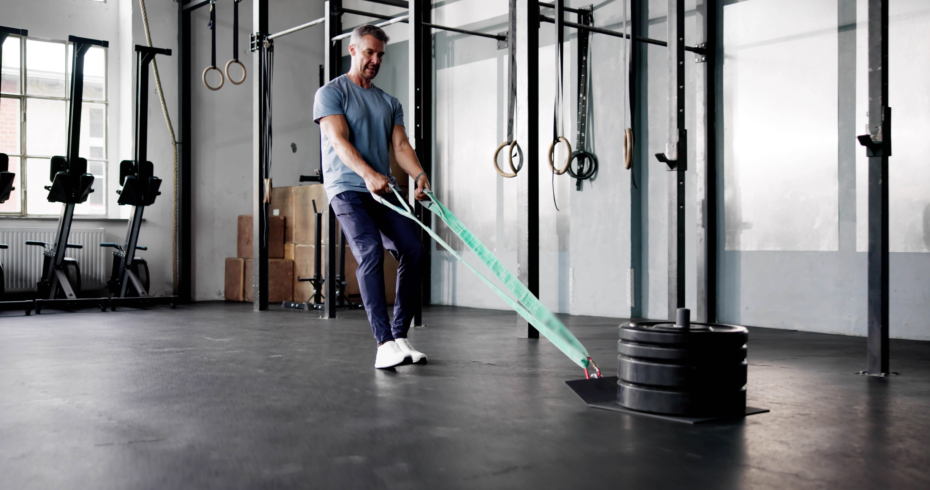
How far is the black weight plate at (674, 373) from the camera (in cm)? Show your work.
Edges: (618, 370), (746, 375)
True span ≈ 38.4 cm
Span in the image = √((746 − 618)² + (375 − 370)²) = 128 px
Focal length ≈ 760 px
Depth = focal length × true span / span in the image = 760 × 38.4 / 128 = 228.0 cm
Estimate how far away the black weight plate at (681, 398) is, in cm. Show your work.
Edges: (617, 395), (745, 402)
True span ≈ 38.6 cm
Span in the image = √((745 − 617)² + (402 − 395)²) = 128 px
Depth = focal length × true span / span in the image = 760 × 38.6 / 128 = 229.2 cm
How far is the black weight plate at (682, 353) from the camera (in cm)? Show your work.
Edges: (618, 350), (746, 355)
True span ≈ 37.7 cm
Span in the image = √((746 − 618)² + (355 − 350)²) = 128 px
Depth = focal length × true span / span in the image = 760 × 37.7 / 128 = 223.8 cm
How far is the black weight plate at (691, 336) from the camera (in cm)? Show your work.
Edges: (619, 332), (747, 337)
True span ≈ 37.9 cm
Span in the image = √((747 − 619)² + (337 − 332)²) = 128 px
Depth = focal length × true span / span in the image = 760 × 37.9 / 128 = 225.0 cm
